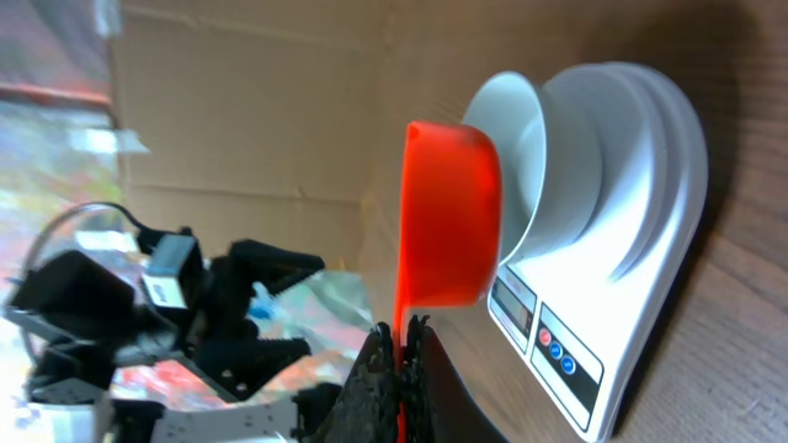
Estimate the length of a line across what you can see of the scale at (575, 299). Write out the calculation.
Real size ≈ 22.1 cm
Opposite edges: (555, 404), (643, 66)
Apparent size = √((643 - 555)² + (404 - 66)²) = 349 px
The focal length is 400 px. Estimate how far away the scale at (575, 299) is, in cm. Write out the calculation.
Depth = focal length × real size / apparent size = 400 × 22.1 / 349 = 25.3 cm
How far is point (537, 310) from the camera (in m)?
0.295
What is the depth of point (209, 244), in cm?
104.5
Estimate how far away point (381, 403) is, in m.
0.067
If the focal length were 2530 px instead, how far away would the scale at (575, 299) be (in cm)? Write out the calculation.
Depth = focal length × real size / apparent size = 2530 × 22.1 / 349 = 160.2 cm
